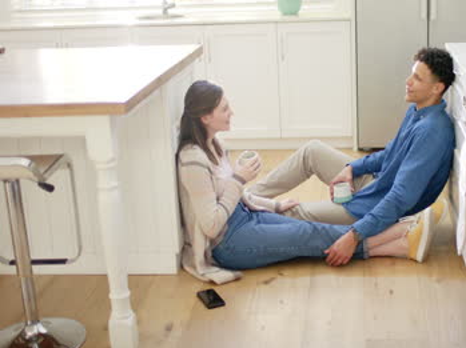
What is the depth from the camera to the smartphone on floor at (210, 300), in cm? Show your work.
Edges: (196, 293), (225, 304)
Actual size across the view ≈ 11.7 cm
Apparent size = √((225 − 196)² + (304 − 293)²) = 31 px
Focal length ≈ 820 px
Distance from the camera = focal length × actual size ÷ apparent size = 820 × 11.7 ÷ 31 = 309.5 cm
